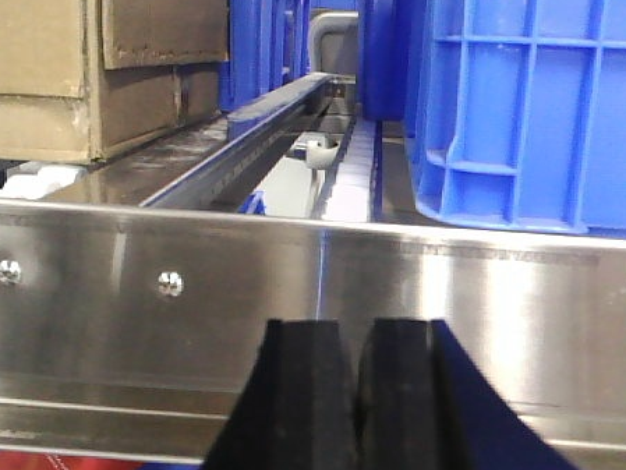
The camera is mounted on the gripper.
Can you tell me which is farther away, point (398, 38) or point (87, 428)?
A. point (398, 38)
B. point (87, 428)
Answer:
A
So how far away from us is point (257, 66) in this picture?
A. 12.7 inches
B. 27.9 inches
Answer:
B
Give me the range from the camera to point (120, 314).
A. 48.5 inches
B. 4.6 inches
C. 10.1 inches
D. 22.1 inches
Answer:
C
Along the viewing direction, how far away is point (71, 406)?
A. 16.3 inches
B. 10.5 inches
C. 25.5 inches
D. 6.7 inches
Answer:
B
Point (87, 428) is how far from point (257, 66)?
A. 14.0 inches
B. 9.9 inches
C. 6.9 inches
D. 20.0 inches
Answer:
D
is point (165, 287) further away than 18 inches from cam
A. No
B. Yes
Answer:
A
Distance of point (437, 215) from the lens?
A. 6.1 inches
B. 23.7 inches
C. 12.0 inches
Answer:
C
